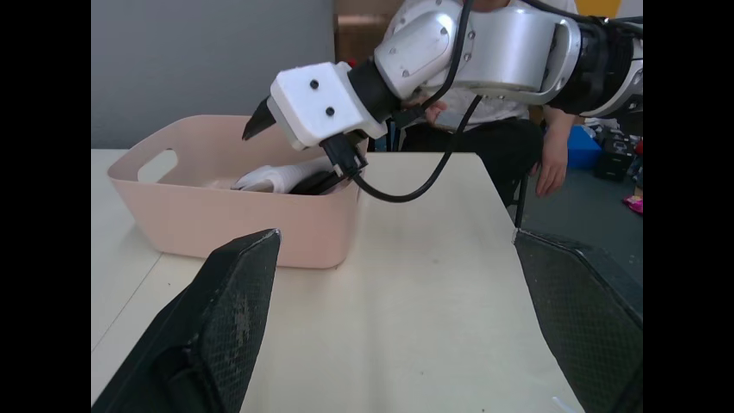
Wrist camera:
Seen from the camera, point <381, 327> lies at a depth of 303 millimeters.
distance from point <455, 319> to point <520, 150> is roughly 737 millimeters
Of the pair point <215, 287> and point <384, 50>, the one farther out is point <384, 50>.
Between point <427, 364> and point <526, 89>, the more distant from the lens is point <427, 364>.
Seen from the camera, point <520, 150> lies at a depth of 912 millimeters.
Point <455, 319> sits 307 millimeters from the camera.
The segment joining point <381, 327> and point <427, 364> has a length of 51 millimeters.
